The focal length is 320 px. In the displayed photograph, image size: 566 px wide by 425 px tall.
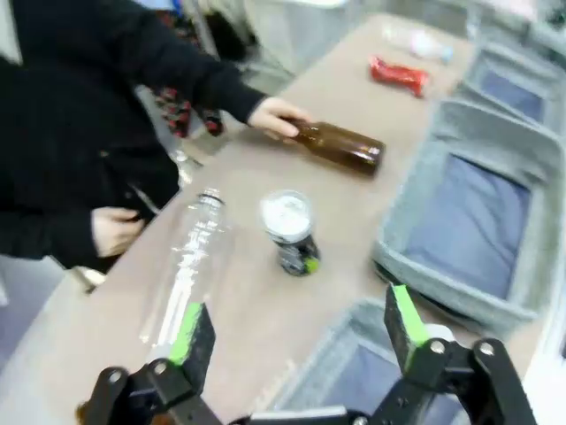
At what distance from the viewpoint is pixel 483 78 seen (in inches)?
22.50

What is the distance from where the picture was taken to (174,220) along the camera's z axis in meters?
0.49

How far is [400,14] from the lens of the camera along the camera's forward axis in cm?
235.7

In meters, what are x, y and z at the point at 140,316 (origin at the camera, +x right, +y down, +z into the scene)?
(-0.208, 0.143, 0.418)

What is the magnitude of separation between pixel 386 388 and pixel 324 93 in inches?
20.59

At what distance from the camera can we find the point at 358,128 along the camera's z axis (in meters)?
0.54

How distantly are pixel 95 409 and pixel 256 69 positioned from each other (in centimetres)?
235.8

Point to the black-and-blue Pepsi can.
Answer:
(290,231)

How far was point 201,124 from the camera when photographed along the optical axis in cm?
163.6

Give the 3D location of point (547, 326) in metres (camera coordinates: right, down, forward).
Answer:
(0.372, 0.153, 0.322)

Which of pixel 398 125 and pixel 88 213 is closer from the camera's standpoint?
pixel 88 213

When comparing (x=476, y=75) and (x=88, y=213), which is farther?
(x=476, y=75)

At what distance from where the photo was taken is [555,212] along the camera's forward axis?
0.32 m

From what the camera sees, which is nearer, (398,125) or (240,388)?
(240,388)

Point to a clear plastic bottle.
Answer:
(190, 265)

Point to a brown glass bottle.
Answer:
(340,146)

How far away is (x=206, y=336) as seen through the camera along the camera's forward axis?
131mm

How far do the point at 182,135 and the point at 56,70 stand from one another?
1.22m

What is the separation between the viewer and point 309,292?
16.05 inches

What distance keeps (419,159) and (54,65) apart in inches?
21.06
